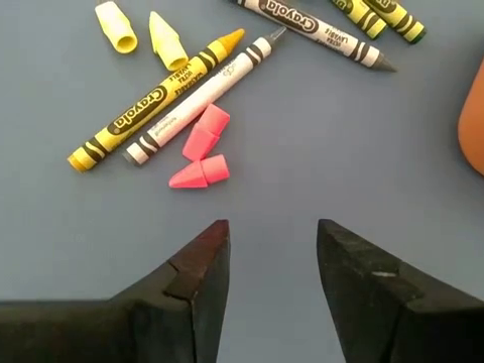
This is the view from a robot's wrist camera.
To centre the white crayon at x=155, y=137 in the next shot, should the wrist yaw left or right?
left

Measuring how far the white crayon at x=155, y=137 is from the yellow paper-wrapped crayon at x=370, y=21, with the tape's end hooked on the white crayon at x=155, y=137, which way does the tape run across the photo: right or left?
right

With y measured upward from the image's bottom edge, is the y of the yellow paper-wrapped crayon at x=370, y=21 greater than the y of the white crayon at x=155, y=137?
yes

If the photo were flipped upside down, which of the white crayon at x=155, y=137 or the yellow paper-wrapped crayon at x=370, y=21 would end up nearer the top edge?
the white crayon

